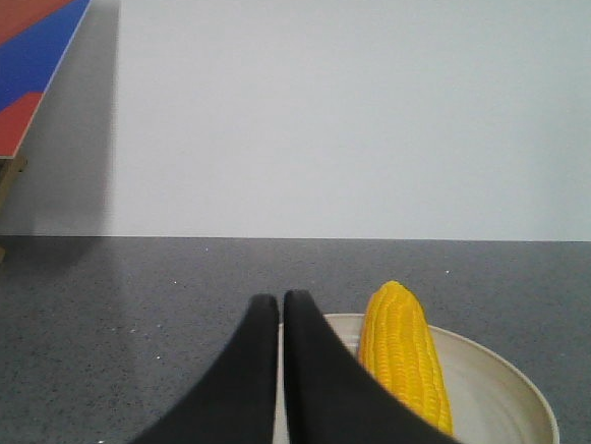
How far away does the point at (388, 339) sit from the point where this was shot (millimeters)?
330

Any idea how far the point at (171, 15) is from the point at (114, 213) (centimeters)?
26.7

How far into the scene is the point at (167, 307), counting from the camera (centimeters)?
48.2

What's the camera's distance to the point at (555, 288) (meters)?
0.551

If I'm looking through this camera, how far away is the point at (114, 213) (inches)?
26.5

